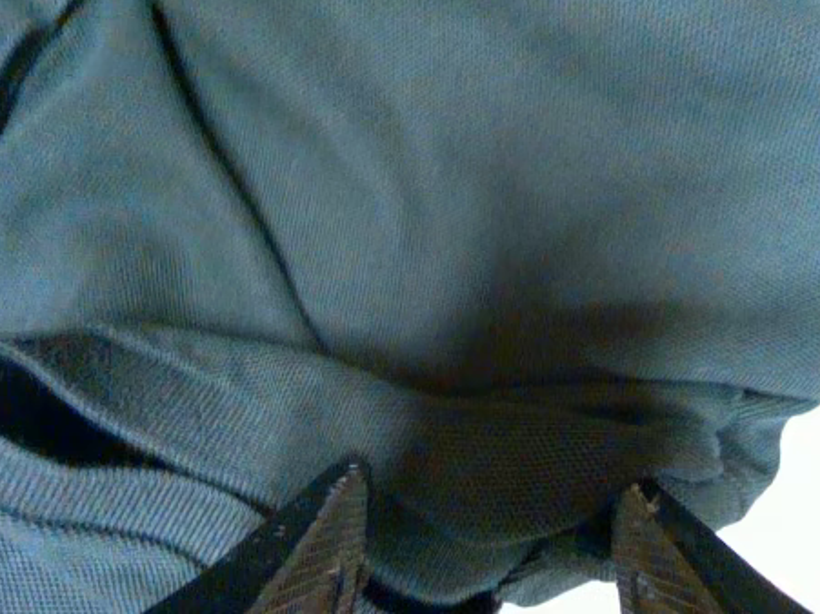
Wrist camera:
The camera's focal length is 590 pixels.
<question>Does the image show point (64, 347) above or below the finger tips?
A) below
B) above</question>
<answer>B</answer>
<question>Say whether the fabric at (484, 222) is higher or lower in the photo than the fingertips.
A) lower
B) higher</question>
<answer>B</answer>
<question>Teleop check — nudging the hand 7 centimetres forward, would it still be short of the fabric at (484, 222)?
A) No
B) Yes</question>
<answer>A</answer>
